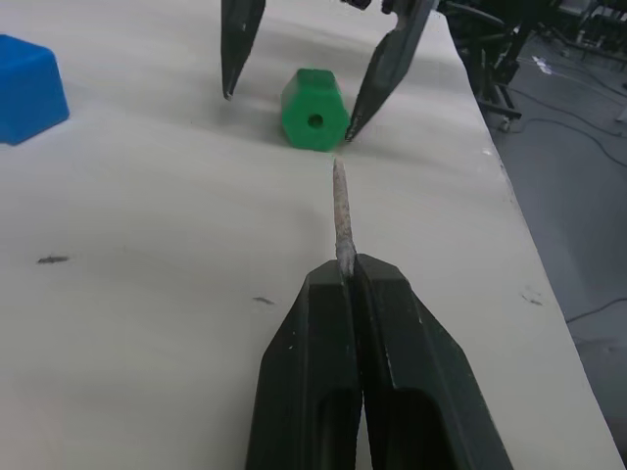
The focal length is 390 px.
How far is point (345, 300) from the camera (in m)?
0.072
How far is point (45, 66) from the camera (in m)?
0.143
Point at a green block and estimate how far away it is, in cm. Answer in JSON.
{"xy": [313, 110], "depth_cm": 16.7}
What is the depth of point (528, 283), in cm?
14.4
